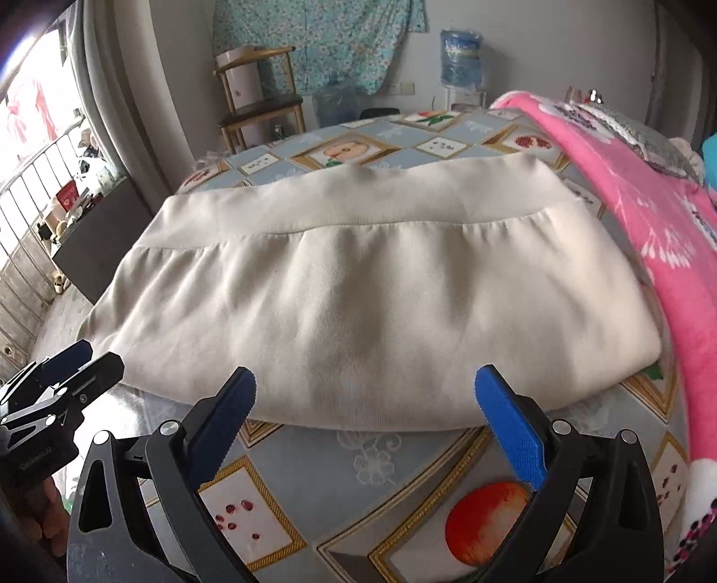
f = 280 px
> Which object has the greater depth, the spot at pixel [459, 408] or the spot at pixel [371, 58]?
spot at pixel [371, 58]
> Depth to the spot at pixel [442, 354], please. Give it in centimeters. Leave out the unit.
13.4
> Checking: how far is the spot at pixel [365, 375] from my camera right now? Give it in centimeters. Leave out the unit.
13.0
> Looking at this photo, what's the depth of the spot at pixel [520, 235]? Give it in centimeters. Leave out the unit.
17.4
